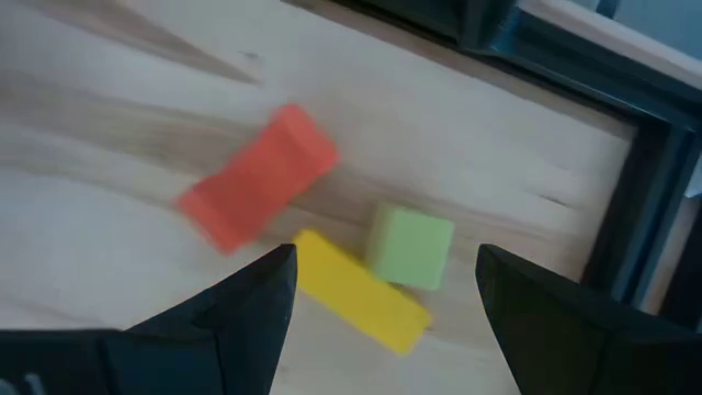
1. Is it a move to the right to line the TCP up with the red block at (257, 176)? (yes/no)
no
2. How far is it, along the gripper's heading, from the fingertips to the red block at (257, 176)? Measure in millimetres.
around 40 millimetres
